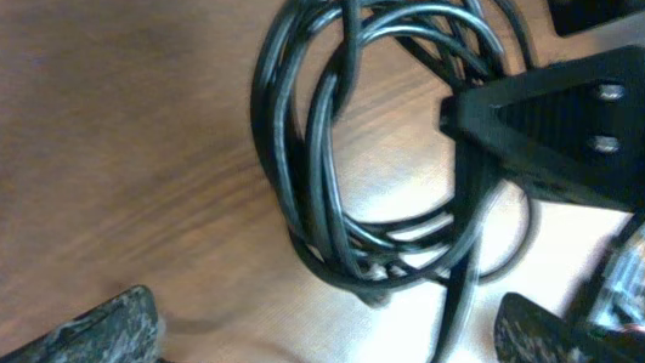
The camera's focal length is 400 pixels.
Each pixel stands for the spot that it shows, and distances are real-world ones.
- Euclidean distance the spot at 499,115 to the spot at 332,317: 0.205 metres
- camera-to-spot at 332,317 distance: 0.300 metres
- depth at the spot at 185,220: 0.257 metres
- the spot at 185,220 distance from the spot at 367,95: 0.191 metres
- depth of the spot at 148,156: 0.252 metres
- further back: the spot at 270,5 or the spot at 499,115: The spot at 270,5
